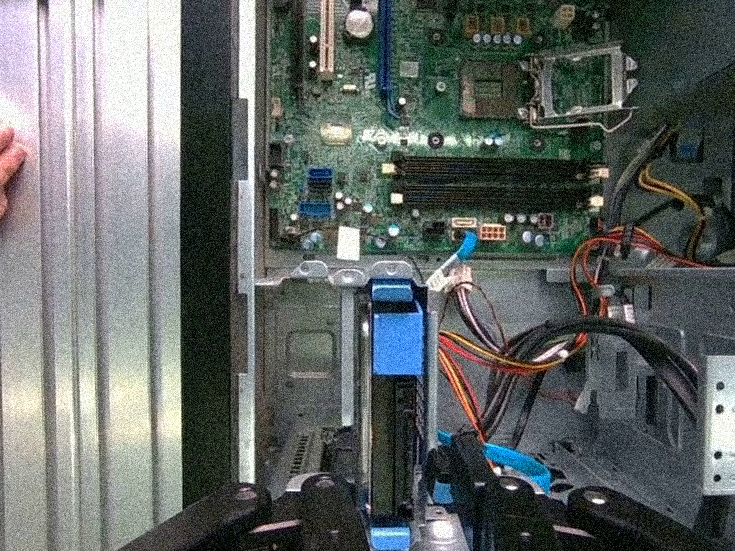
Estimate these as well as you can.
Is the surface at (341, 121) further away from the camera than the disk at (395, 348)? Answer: Yep
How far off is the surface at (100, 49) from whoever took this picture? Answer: Roughly 13.5 in.
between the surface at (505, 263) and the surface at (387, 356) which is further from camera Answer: The surface at (505, 263) is the farther one.
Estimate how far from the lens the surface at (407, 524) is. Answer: Roughly 7.7 in from the viewpoint.
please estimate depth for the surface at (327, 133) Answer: 13.0 in from the camera.
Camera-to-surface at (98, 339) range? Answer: I'd say 13.6 in.
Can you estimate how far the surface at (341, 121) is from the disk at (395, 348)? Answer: Around 7.8 in.
